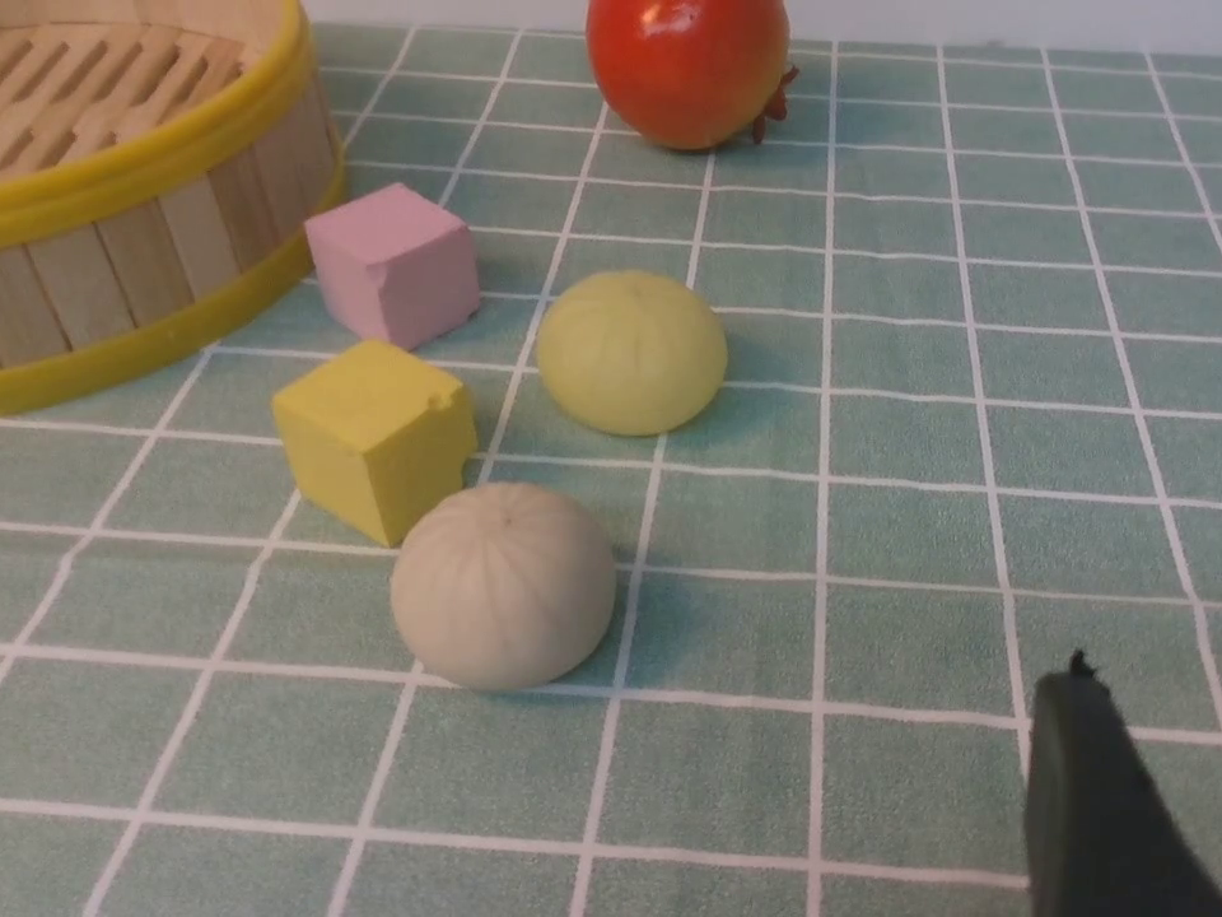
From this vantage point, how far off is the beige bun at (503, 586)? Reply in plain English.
Roughly 25.7 cm.
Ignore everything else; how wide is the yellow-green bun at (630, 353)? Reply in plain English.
About 5.6 cm across.
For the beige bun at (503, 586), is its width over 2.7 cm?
yes
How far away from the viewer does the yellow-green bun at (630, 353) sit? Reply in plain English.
It's roughly 32.5 cm from the lens.
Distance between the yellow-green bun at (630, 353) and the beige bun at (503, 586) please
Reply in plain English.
The distance is about 9.3 cm.
